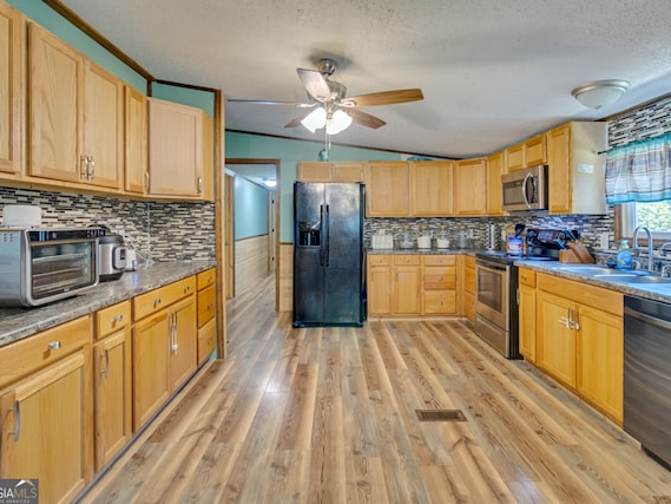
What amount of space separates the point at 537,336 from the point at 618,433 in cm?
96

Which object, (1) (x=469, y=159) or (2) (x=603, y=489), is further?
(1) (x=469, y=159)

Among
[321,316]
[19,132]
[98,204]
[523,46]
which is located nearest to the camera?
[19,132]

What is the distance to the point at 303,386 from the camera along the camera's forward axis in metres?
2.89

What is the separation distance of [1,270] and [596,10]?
286 centimetres

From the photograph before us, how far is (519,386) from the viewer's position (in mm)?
2866

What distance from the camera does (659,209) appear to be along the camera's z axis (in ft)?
9.45

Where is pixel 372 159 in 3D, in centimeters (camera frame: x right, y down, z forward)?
(51, -129, 534)

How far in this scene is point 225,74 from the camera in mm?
3046

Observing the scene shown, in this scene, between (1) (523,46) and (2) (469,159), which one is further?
(2) (469,159)

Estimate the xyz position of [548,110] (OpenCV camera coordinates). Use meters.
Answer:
(1.87, -1.24, 3.32)

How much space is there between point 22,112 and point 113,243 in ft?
2.94

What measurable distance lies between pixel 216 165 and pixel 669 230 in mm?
3650

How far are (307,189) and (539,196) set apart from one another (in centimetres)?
243

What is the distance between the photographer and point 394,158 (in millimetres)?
5302

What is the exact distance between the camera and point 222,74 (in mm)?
3050

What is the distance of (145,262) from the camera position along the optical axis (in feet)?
10.9

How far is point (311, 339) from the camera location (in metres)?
4.10

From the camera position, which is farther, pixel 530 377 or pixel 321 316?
pixel 321 316

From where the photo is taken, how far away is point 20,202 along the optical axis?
2.11 m

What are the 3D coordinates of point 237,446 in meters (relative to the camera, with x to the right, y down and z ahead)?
(-0.53, 1.06, 2.10)

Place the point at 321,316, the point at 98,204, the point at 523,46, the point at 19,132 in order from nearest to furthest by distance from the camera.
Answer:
the point at 19,132
the point at 523,46
the point at 98,204
the point at 321,316

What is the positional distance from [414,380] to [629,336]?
145 centimetres
